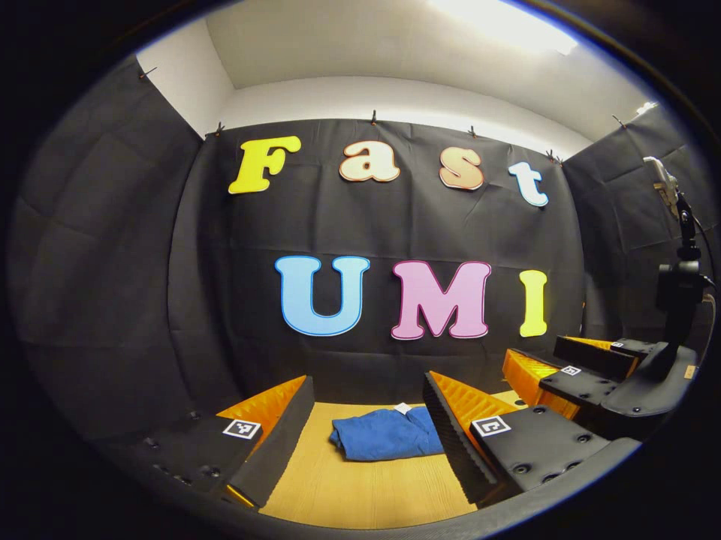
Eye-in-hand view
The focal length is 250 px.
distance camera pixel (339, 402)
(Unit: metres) 0.815 metres
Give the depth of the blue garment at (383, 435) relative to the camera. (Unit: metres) 0.560 metres
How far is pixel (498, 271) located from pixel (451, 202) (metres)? 0.374 metres
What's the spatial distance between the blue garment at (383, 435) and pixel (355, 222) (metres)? 0.835 metres
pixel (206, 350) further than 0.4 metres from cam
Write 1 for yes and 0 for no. 1
